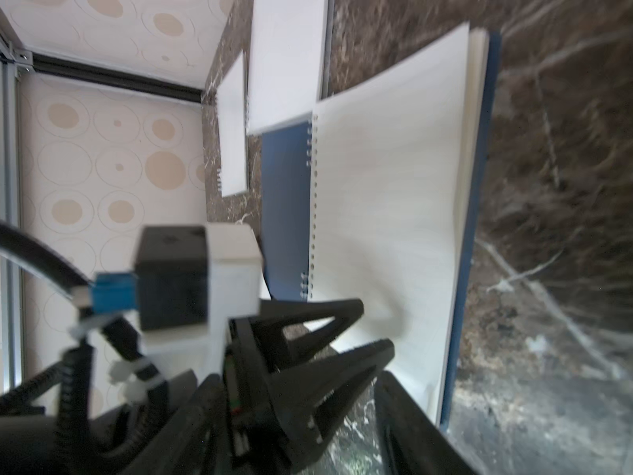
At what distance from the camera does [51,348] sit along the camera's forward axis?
58.1cm

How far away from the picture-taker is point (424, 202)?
0.564 ft

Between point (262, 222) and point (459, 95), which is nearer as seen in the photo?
point (459, 95)

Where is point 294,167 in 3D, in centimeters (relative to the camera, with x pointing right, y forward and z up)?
(-2.7, 30.5, 7.5)

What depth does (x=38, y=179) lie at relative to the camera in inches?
22.85

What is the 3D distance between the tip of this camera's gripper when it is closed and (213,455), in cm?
3.2

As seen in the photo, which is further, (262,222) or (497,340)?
(262,222)

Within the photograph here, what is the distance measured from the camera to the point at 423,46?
169 mm

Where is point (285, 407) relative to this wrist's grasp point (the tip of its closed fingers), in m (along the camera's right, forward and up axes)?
(-0.009, 0.030, -0.025)

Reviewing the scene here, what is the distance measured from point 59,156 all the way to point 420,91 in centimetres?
82.4

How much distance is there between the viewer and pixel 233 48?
46.9cm

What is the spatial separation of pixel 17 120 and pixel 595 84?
3.034ft

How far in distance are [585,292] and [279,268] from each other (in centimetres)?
28.6

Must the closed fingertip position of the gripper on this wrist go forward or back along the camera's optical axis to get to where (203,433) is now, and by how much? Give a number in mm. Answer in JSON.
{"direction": "back", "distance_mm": 23}

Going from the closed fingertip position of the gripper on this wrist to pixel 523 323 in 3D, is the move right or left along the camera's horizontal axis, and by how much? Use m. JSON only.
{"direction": "right", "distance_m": 0.104}

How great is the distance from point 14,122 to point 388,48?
815 mm

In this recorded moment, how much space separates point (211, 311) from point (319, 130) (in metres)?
0.206

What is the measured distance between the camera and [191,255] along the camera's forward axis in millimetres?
93

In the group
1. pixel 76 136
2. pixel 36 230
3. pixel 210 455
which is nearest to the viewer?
pixel 210 455

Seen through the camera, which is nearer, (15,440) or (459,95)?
(15,440)

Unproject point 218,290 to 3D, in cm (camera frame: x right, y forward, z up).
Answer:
(-3.7, 9.8, -1.9)

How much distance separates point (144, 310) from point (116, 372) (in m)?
0.047

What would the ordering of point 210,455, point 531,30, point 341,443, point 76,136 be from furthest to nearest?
point 76,136 > point 341,443 > point 531,30 > point 210,455

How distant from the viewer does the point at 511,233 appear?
13.6 centimetres

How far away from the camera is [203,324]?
3.99 inches

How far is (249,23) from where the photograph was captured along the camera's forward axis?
404mm

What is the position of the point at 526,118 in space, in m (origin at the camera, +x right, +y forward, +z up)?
(0.096, 0.129, 0.051)
